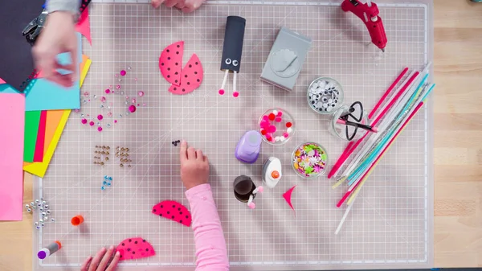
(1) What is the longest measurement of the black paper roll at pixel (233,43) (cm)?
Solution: I'd put the black paper roll at pixel (233,43) at 12.2 centimetres.
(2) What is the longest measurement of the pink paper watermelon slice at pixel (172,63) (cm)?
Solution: I'd put the pink paper watermelon slice at pixel (172,63) at 9.3 centimetres.
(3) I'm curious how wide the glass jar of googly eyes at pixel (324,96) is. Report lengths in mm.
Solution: I'd put it at 86 millimetres.
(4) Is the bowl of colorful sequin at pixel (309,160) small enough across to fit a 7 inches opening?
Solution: Yes.
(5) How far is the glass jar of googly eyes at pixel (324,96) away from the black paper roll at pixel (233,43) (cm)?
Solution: It's about 24.3 centimetres.
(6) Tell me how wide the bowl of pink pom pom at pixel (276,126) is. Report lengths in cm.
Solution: It's about 8.6 centimetres across.
